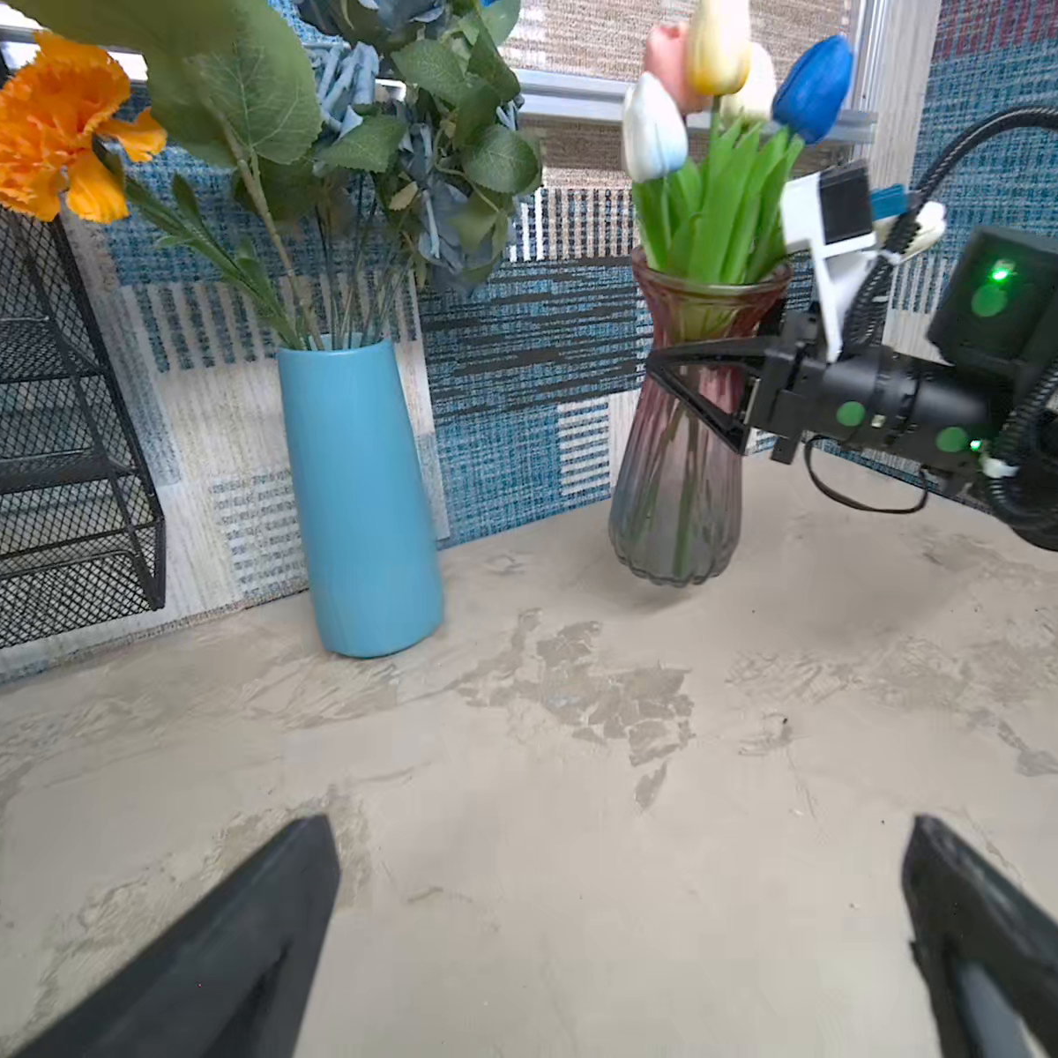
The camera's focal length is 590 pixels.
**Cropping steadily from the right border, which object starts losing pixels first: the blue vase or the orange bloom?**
the blue vase

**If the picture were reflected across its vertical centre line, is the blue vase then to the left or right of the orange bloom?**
left

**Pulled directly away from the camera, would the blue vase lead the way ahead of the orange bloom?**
yes

